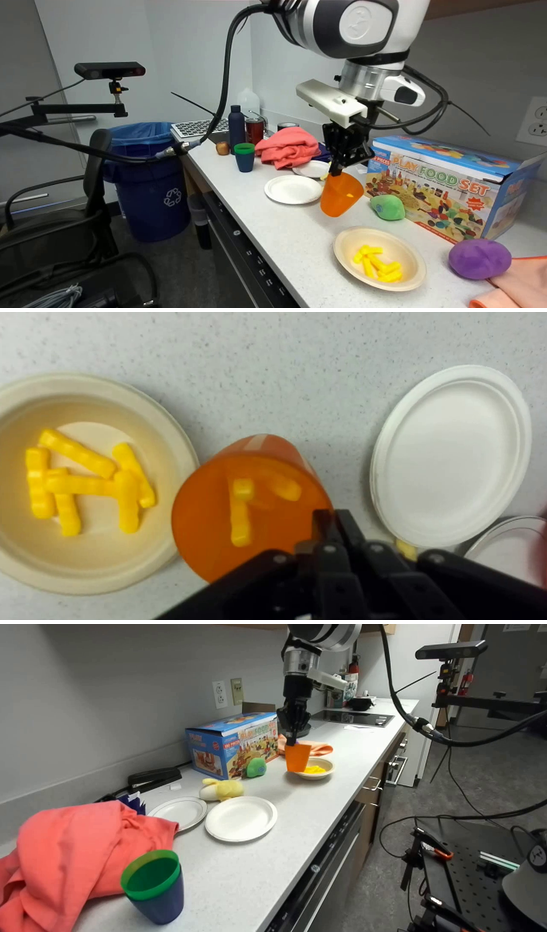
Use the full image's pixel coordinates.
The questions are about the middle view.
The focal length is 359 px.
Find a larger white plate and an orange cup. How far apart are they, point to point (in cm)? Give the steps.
Larger white plate: pixel (454, 455), depth ≈ 37.0 cm
Orange cup: pixel (202, 523), depth ≈ 17.8 cm
Difference across the image ≈ 23.4 cm
Depth difference = 37.0 - 17.8 = 19.2 cm
Total distance = √(difference across the image² + depth difference²) = √(23.4² + 19.2²) = 30.3 cm
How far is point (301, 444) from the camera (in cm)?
32.0
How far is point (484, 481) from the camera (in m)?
0.39
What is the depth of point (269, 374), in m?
0.29
